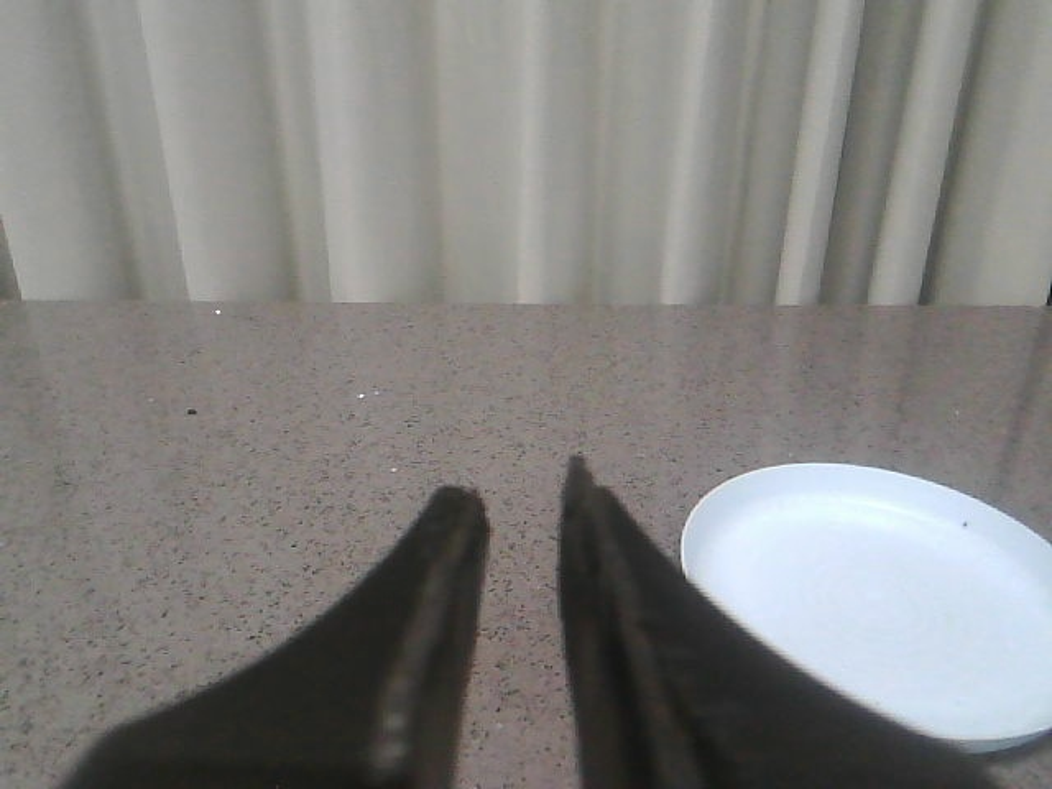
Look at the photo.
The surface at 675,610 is 21.5 cm above the table.
